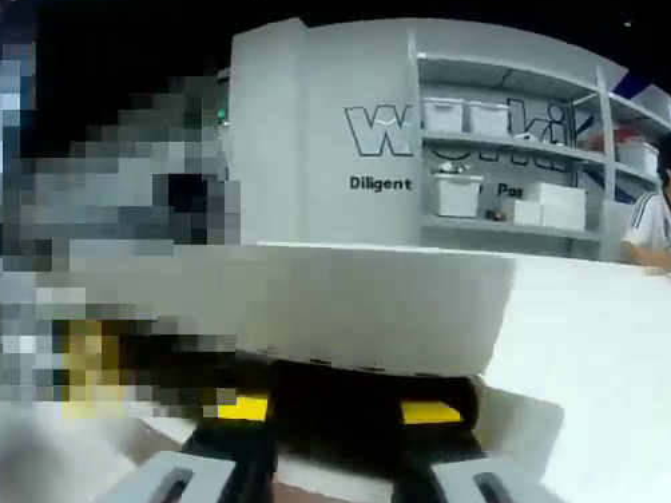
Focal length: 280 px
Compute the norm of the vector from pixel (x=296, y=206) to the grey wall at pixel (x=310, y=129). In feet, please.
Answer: 2.4 feet.
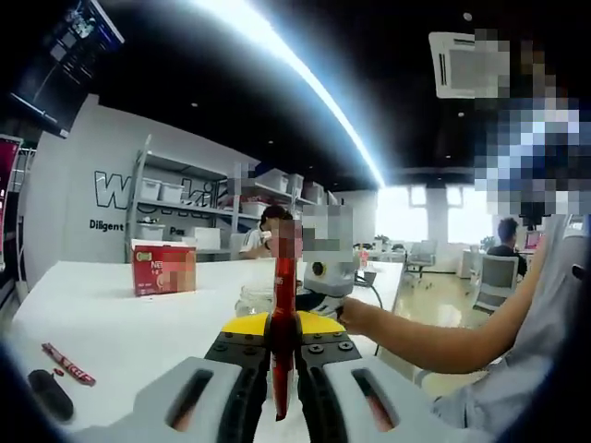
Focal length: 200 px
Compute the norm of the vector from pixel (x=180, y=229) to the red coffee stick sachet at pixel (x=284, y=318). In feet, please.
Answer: 10.1 feet.
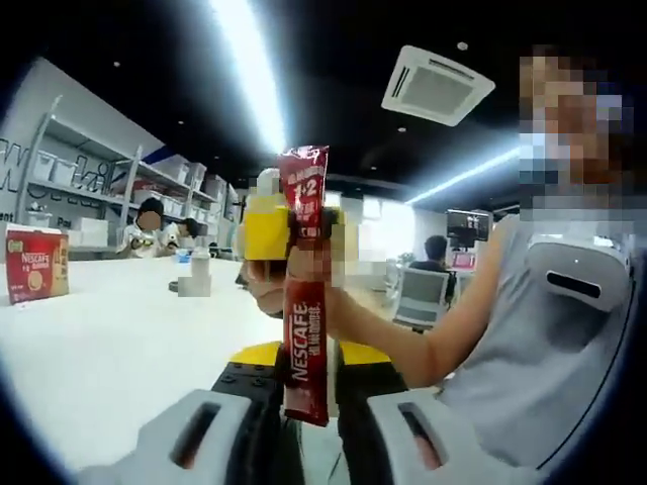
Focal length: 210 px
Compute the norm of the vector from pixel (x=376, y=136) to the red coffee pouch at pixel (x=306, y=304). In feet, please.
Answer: 10.7 feet.
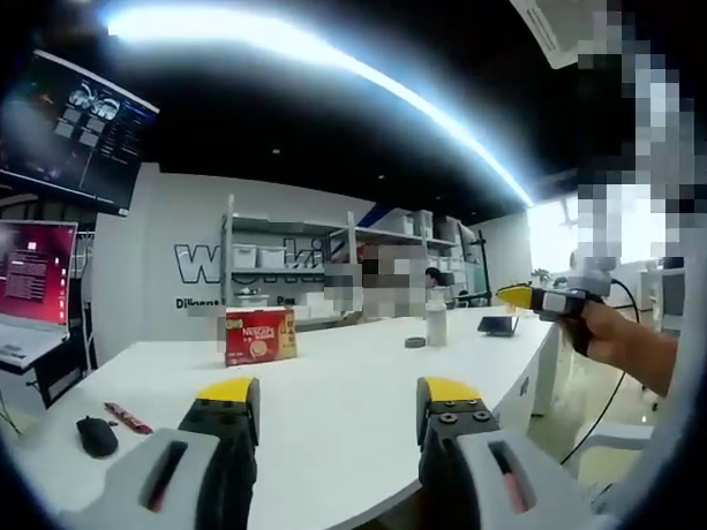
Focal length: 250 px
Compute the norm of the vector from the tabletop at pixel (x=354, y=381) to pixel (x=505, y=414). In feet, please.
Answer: 1.2 feet.
